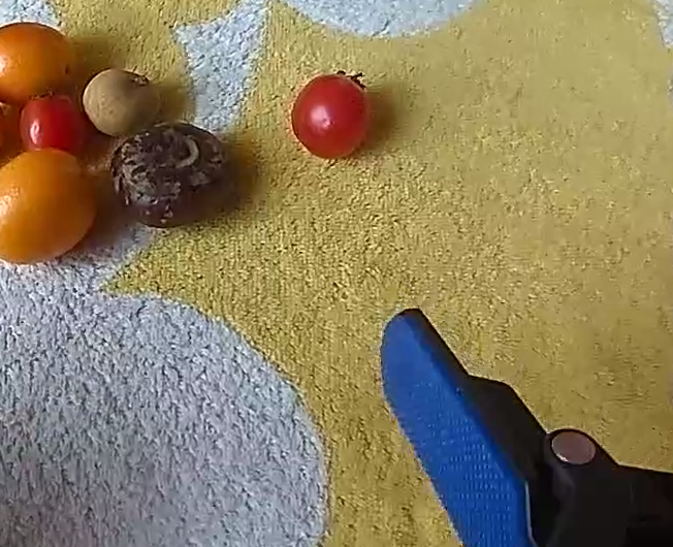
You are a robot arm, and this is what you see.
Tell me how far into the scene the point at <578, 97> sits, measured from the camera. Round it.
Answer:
Depth: 0.25 meters.
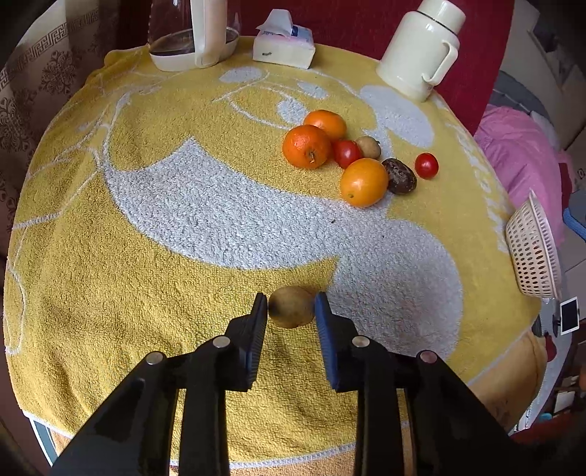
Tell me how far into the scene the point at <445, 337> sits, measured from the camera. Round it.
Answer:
Depth: 0.15 meters.
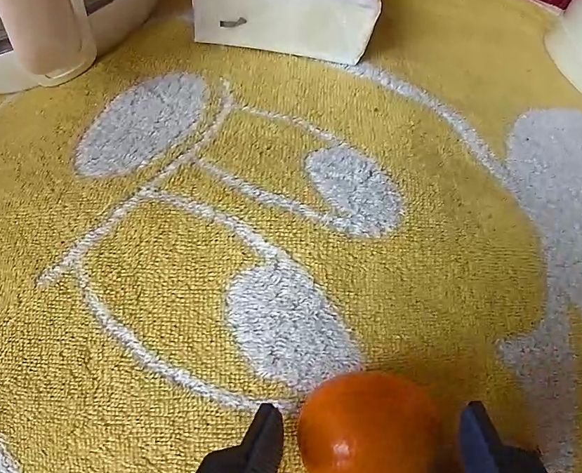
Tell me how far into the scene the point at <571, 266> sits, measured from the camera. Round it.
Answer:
Depth: 0.17 meters.
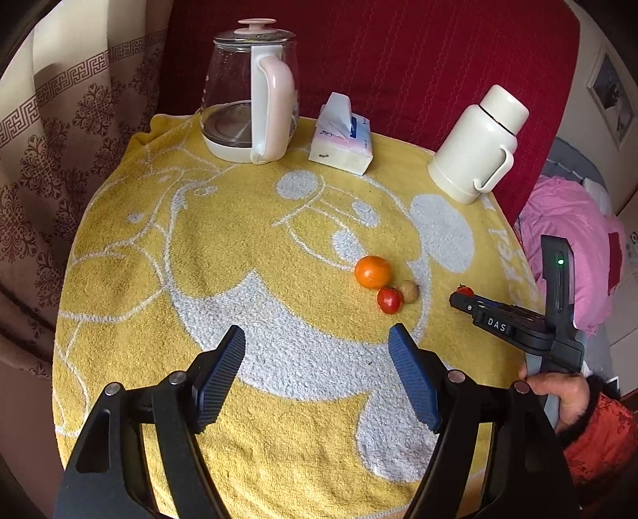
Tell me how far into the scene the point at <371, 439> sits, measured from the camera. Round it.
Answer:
Depth: 0.19 meters.
